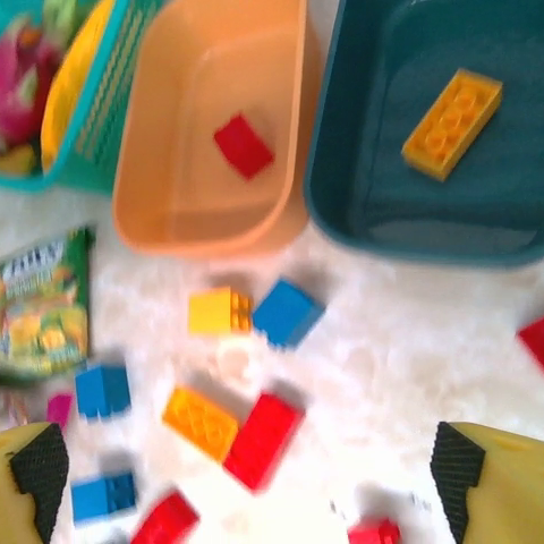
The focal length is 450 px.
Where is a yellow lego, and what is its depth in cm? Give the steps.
Pixel: (451, 107)
Edges: (432, 107), (474, 137)
Apparent span = sqrt((474 - 432)^2 + (137 - 107)^2) = 52 px
Actual span ≈ 3.5 cm
Depth = focal length * actual span / apparent span = 450 * 3.5 / 52 = 30.3 cm
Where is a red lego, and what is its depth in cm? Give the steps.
Pixel: (244, 144)
Edges: (224, 124), (260, 170)
Apparent span = sqrt((260 - 224)^2 + (170 - 124)^2) = 58 px
Actual span ≈ 4.8 cm
Depth = focal length * actual span / apparent span = 450 * 4.8 / 58 = 37.2 cm
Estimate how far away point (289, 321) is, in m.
0.310
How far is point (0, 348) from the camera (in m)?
0.462
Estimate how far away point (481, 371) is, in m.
0.276
